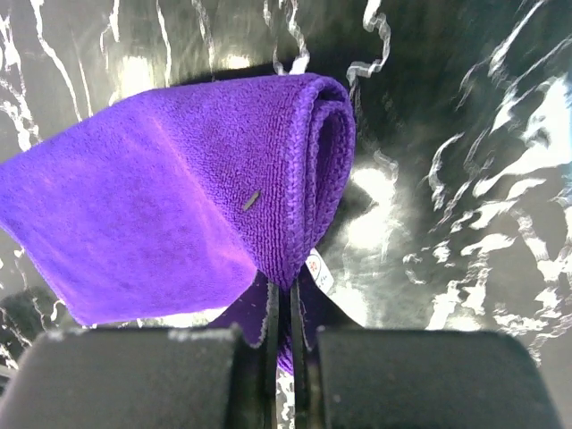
Where along the depth axis is point (482, 112), counting from the camera in cm? No need to be exact.
16
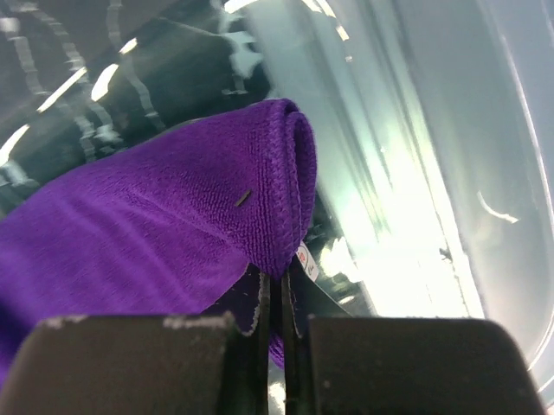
Where along the depth axis is point (300, 79), counting from the camera in cm? No need to be exact.
17
